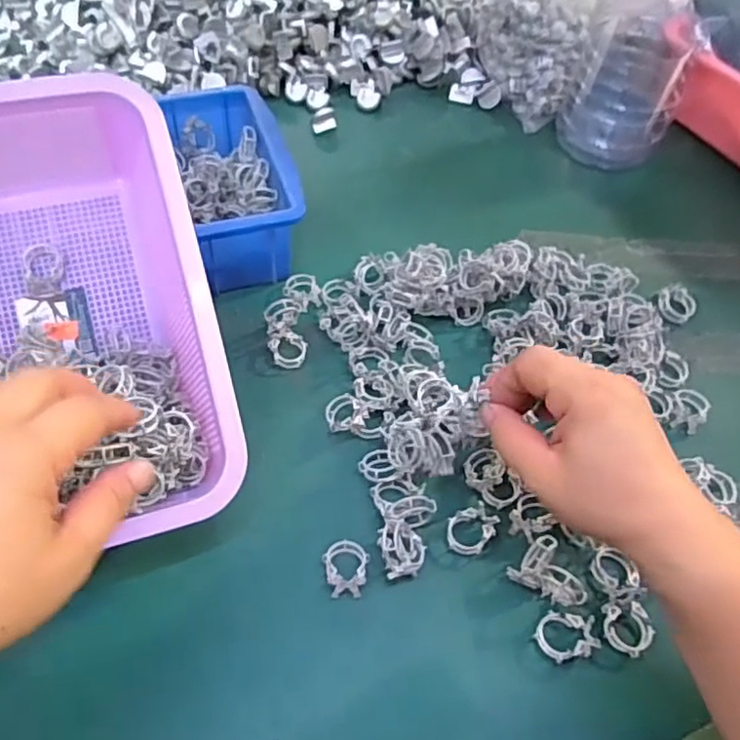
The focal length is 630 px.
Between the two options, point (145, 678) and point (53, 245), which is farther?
point (53, 245)

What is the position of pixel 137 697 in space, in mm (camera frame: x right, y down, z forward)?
(-125, 176, 319)

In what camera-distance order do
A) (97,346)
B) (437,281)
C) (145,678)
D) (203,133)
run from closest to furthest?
(145,678) → (97,346) → (437,281) → (203,133)

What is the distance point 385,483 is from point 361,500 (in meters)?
0.019

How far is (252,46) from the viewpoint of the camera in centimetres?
65.1

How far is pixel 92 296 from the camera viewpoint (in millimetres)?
414

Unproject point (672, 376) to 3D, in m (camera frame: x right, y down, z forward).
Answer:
(0.222, 0.007, 0.486)

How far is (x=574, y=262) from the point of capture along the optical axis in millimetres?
537

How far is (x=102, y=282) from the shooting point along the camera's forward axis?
41.8 cm

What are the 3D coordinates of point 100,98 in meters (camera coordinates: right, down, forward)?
(-0.163, -0.161, 0.377)

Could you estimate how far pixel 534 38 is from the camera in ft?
2.107

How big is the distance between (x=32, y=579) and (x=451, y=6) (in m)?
0.714

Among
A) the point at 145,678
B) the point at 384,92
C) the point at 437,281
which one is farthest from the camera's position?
the point at 384,92

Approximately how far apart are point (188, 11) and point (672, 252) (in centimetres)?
52.0

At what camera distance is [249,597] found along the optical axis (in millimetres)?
360

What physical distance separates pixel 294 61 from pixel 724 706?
2.158ft

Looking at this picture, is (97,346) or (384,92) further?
(384,92)

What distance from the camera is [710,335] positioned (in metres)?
0.524

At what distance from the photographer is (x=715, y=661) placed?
28.9 cm

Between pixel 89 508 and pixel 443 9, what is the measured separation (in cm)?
67.0

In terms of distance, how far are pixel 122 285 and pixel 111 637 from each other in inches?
8.88

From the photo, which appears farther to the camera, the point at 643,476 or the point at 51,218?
the point at 51,218

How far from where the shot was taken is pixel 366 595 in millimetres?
367
